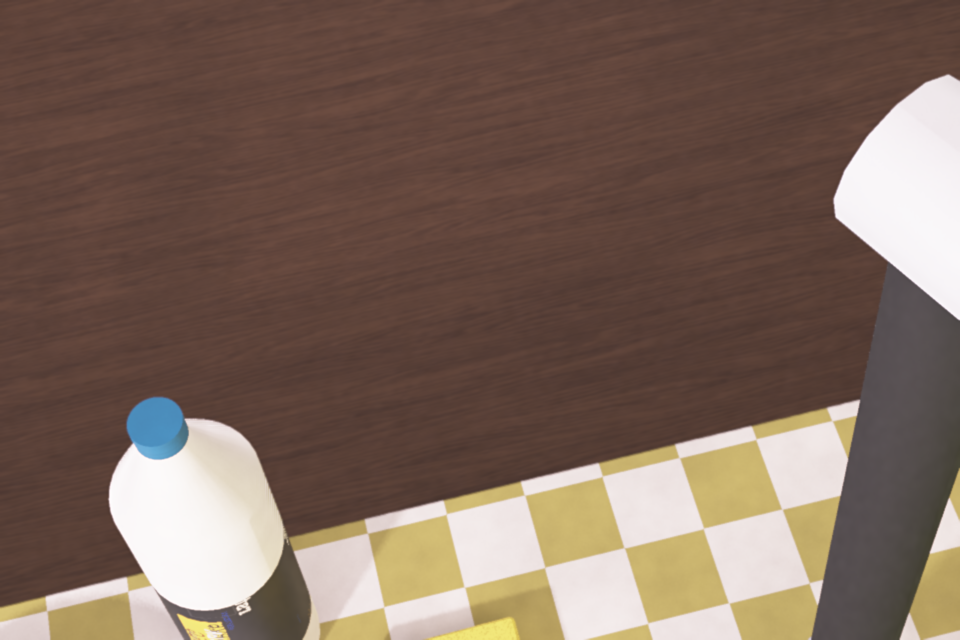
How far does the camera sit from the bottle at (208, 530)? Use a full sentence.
The camera sees the bottle at (208, 530) at a depth of 921 millimeters.
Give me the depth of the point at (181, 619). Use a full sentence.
The estimated depth of the point at (181, 619) from the camera is 1020 millimeters.
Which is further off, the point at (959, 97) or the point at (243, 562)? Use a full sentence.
Out of the point at (959, 97) and the point at (243, 562), the one further from the camera is the point at (243, 562).
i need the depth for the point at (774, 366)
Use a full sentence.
The camera depth at the point at (774, 366) is 1925 millimeters.
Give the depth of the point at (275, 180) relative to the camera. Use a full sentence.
In camera coordinates, the point at (275, 180) has a depth of 2111 millimeters.
